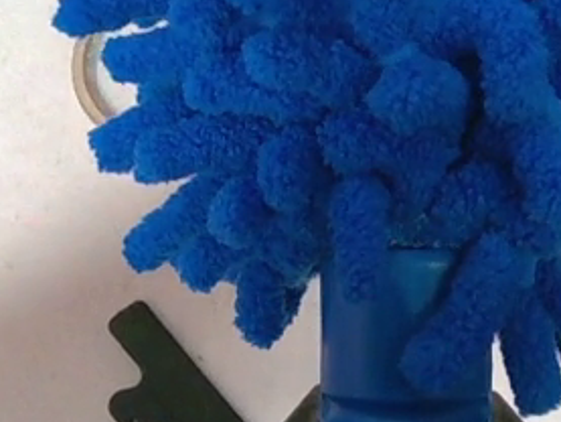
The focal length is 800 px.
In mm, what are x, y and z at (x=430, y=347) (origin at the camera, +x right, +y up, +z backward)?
(19, -17, -100)

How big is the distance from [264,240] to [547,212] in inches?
1.46

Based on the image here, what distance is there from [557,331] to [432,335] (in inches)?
0.89

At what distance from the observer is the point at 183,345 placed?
39.4 cm

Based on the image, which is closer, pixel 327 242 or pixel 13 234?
pixel 327 242

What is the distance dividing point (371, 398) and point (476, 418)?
15 mm

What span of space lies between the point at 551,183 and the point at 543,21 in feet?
0.066

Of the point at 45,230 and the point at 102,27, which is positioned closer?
the point at 102,27

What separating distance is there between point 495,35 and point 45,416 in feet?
1.201

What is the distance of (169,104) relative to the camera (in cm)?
11.3

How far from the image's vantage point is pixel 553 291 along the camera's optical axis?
0.108 metres

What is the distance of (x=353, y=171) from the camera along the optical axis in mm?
101

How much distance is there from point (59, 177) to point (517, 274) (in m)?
0.365

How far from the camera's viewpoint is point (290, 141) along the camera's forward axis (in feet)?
0.333

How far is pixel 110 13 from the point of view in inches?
4.59

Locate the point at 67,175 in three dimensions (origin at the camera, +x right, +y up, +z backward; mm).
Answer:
(-106, 17, -433)

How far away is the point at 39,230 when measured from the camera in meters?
0.432

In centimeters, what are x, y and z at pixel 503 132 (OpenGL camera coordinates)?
(2.8, 1.0, -9.8)

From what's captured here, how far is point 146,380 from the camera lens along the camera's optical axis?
383 millimetres

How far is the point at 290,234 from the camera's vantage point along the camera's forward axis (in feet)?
0.350

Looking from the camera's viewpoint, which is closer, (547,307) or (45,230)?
(547,307)
